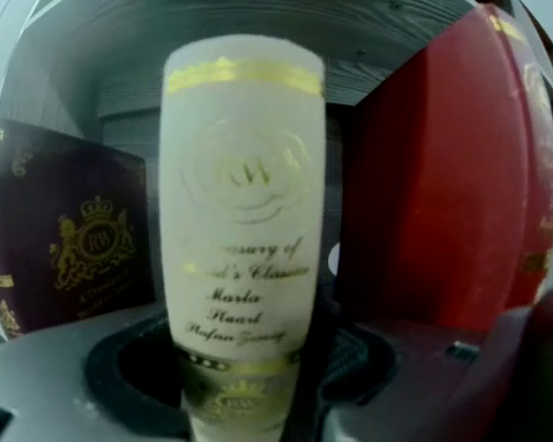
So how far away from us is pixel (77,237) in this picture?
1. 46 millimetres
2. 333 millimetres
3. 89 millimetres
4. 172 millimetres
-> 3
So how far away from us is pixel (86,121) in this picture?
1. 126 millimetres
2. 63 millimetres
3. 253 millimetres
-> 1
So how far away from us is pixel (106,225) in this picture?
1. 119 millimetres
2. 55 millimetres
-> 1
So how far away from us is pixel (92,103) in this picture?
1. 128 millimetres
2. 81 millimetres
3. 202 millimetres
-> 1
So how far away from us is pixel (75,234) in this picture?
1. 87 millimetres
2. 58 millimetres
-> 1
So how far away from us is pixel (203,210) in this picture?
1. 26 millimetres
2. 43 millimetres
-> 2
